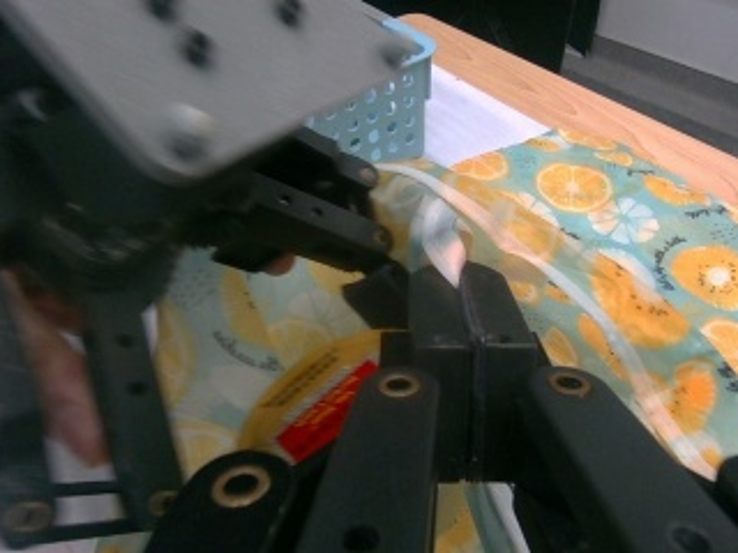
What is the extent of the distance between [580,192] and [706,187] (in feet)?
0.376

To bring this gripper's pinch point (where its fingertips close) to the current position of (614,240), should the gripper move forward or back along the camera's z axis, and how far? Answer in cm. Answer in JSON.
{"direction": "forward", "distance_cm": 18.4}

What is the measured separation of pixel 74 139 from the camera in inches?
2.89

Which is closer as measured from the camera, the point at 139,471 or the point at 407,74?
the point at 139,471

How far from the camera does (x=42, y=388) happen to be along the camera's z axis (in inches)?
3.21

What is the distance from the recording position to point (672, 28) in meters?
1.450

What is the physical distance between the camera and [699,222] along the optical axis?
0.293 m

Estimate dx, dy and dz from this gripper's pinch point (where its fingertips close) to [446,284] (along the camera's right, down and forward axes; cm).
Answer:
(0.3, -0.4, 1.7)

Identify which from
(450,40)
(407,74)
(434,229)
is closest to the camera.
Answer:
(434,229)

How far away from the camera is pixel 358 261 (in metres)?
0.153

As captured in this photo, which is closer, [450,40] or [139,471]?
[139,471]

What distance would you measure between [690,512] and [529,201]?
289 millimetres

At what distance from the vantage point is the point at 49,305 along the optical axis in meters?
0.091

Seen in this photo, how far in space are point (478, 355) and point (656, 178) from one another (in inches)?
11.76

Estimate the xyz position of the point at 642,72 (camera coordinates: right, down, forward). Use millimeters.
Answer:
(909, -679, 1591)

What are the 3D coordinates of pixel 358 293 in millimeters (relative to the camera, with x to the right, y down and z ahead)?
(-3, 6, 160)

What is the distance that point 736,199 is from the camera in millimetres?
341

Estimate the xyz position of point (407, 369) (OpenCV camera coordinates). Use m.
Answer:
(0.007, 0.017, 0.093)

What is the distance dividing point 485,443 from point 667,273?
0.764 feet

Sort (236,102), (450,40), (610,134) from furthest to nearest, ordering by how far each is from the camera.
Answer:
1. (450,40)
2. (610,134)
3. (236,102)

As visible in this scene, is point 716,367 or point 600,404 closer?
point 600,404

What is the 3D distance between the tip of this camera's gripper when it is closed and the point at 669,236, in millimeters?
247

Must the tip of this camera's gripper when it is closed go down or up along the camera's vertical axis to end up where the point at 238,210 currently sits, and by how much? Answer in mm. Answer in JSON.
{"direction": "up", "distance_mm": 20}

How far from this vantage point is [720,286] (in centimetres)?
26.3

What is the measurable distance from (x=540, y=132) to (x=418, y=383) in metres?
0.361

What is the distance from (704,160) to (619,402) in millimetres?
384

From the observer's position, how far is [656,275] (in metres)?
0.276
